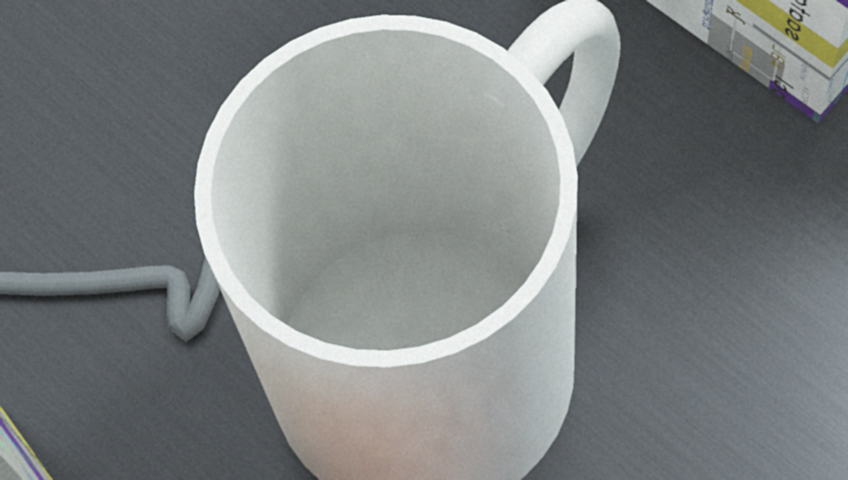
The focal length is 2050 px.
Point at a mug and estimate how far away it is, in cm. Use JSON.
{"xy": [409, 238], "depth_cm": 49.8}
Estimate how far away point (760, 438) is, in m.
0.478
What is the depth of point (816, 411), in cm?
47.9
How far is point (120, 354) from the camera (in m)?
0.496
